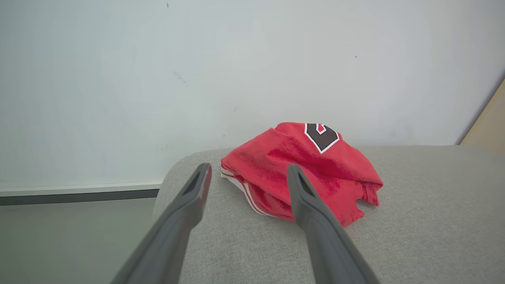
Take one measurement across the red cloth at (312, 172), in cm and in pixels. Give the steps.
Real size ~ 21.2 cm
Endpoints: (221, 163), (381, 180)
Apparent size = sqrt((381 - 221)**2 + (180 - 163)**2) = 161 px
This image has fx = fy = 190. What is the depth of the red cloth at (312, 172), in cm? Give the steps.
Depth = focal length * real size / apparent size = 190 * 21.2 / 161 = 25.0 cm
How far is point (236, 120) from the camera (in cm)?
62.0
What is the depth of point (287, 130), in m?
0.216
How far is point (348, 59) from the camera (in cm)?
58.7
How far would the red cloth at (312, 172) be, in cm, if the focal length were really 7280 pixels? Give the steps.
Depth = focal length * real size / apparent size = 7280 * 21.2 / 161 = 958.6 cm
